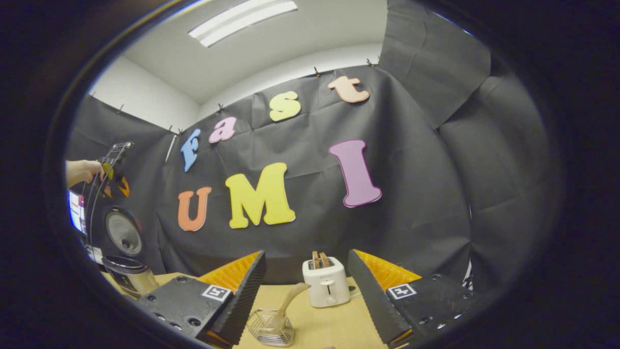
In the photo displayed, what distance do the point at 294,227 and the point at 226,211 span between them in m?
0.389

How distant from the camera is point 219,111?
115.3 centimetres

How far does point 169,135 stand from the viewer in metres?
1.094

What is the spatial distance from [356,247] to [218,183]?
80.0 cm

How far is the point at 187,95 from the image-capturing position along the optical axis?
1999mm

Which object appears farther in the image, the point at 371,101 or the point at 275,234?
the point at 371,101

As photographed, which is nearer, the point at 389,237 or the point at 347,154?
the point at 389,237

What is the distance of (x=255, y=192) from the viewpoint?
75.3cm

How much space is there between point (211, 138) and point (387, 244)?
1267mm

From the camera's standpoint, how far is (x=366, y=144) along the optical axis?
708 millimetres

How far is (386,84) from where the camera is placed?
2.634 feet

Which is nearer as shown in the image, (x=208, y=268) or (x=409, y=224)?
(x=409, y=224)

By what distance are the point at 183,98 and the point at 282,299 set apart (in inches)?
126.25

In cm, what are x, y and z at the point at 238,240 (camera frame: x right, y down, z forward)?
(-33.9, 34.9, 68.3)

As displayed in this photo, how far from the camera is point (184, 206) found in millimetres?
832

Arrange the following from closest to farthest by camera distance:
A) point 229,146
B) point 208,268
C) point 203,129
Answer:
point 208,268, point 229,146, point 203,129

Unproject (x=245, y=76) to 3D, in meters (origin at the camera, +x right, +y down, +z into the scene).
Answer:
(-0.987, -1.825, 2.115)

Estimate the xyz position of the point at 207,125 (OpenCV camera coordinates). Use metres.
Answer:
(-0.820, -0.478, 1.122)

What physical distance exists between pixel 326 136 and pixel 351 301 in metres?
0.787

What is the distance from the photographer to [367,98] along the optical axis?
81.8cm

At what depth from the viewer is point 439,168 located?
57.2 centimetres

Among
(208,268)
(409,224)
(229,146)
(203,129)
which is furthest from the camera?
(203,129)

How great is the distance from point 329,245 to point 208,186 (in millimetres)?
765
